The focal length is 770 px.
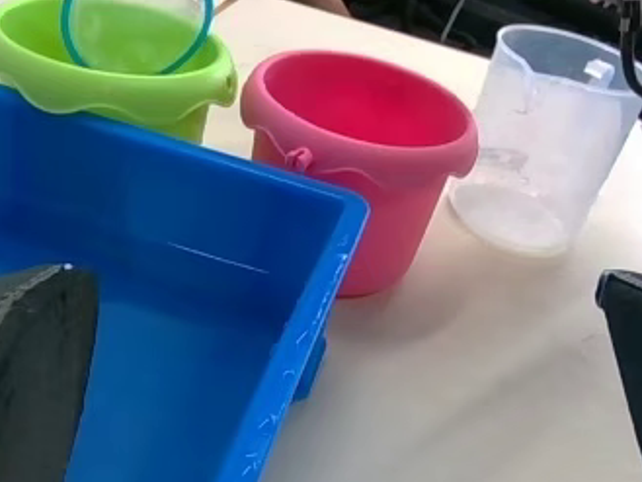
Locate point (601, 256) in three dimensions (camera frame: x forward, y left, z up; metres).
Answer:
(0.462, -0.171, -0.010)

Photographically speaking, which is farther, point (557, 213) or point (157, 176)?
point (557, 213)

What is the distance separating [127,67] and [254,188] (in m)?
0.100

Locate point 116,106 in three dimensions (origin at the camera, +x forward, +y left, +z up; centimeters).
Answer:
(31.3, 8.3, 5.5)

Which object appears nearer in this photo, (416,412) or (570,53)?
(416,412)

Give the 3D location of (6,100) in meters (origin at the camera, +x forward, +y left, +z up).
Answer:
(0.315, 0.129, 0.057)

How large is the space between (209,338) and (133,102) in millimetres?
102

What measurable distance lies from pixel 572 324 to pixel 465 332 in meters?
0.065

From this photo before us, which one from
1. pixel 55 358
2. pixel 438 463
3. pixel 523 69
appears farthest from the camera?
pixel 523 69

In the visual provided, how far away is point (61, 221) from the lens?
333 millimetres

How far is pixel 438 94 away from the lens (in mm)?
382

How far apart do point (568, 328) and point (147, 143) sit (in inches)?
9.00

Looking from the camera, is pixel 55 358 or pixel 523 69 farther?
pixel 523 69

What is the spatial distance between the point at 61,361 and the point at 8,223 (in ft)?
0.901

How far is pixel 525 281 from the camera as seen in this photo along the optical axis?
1.370 feet

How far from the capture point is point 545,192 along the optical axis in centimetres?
43.0

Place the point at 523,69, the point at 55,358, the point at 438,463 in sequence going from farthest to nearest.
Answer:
the point at 523,69, the point at 438,463, the point at 55,358

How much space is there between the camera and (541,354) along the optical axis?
0.365 metres

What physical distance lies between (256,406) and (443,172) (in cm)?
17.3

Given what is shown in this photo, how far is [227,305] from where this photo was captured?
330 mm

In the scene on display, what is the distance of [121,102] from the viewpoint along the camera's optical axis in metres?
0.312

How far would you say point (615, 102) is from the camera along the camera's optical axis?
39.9 centimetres

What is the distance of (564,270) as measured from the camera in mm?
438
